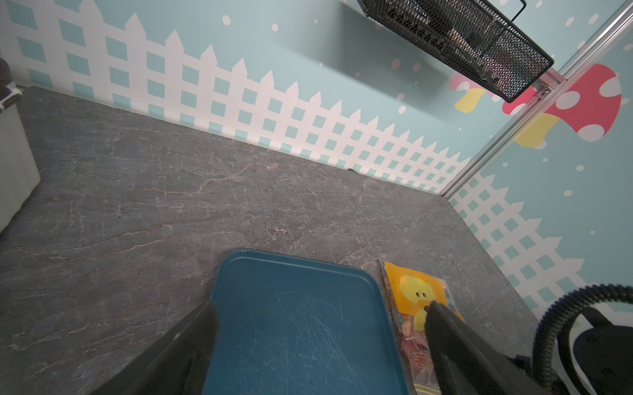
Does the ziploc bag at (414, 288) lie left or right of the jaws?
It's right for the ziploc bag.
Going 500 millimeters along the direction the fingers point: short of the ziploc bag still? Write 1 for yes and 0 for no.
0
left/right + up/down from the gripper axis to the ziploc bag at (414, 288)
Shift 180 millimeters to the right and 258 millimeters down.
